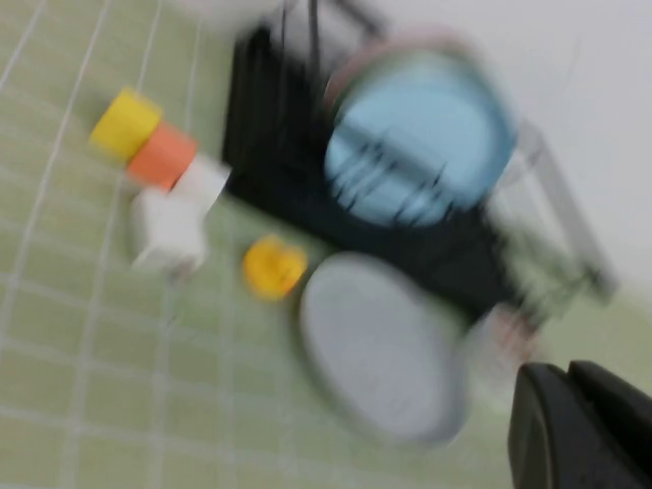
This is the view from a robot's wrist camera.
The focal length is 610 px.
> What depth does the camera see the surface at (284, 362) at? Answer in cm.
46.5cm
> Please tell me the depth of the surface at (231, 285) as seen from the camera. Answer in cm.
47.7cm
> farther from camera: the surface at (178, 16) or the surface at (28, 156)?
the surface at (178, 16)
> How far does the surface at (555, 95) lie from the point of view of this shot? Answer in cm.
80.2cm
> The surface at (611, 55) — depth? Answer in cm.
76.8cm
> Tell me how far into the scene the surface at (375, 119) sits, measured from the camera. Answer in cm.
59.5cm
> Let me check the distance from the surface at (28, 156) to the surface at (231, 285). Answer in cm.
16.8cm
